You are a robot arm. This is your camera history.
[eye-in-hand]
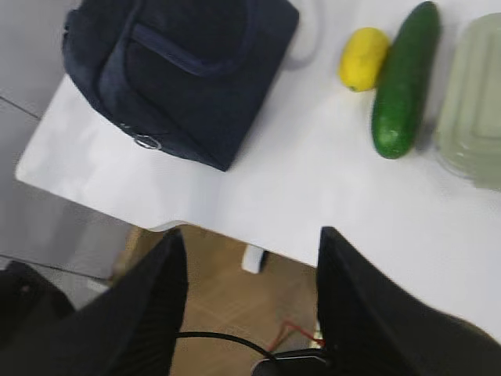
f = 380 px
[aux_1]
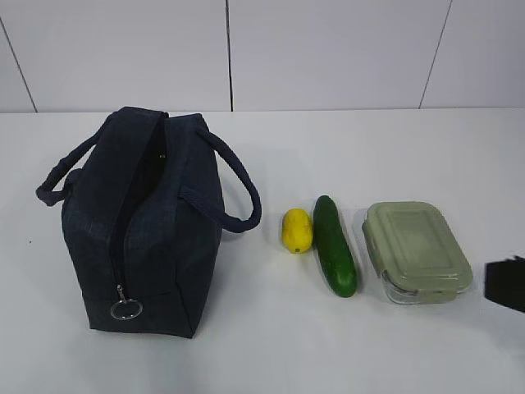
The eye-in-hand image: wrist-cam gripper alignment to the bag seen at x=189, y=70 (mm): 52 to the left, 10 up
